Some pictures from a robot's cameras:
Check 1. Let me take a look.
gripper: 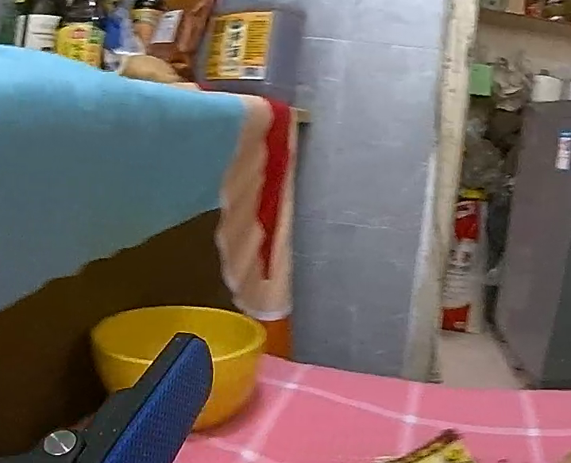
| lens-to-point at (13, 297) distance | 0.228 m |
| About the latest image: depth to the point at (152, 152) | 0.317 m |
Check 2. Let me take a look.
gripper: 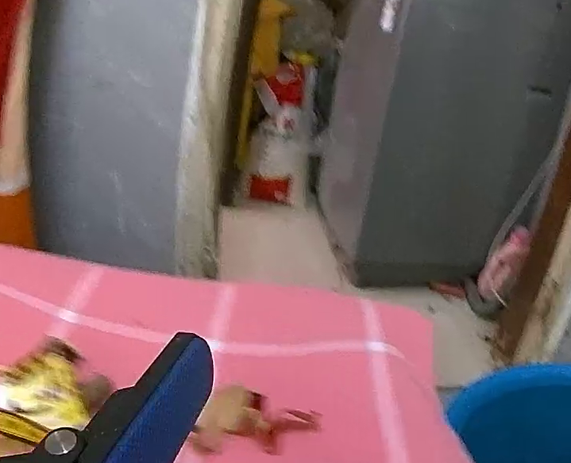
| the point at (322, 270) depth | 1.356 m |
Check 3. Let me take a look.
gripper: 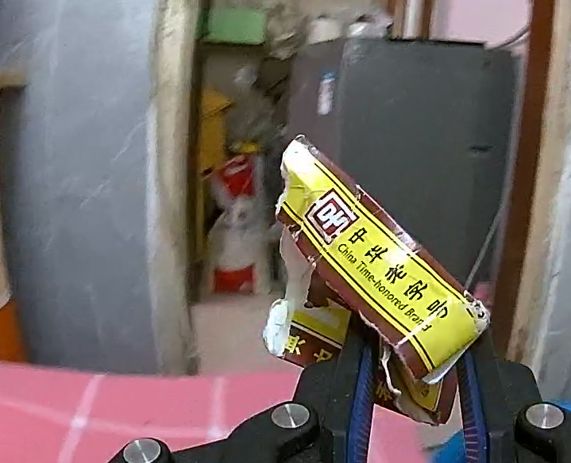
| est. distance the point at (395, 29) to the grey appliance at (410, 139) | 0.934 m |
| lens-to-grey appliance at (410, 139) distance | 1.132 m |
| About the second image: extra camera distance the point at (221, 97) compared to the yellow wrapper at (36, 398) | 0.479 m |
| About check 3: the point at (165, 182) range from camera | 0.723 m |
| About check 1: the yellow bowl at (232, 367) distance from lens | 0.327 m |
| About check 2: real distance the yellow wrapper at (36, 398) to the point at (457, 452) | 0.230 m |
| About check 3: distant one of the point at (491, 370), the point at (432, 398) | the point at (432, 398) |
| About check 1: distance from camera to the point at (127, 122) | 0.268 m |
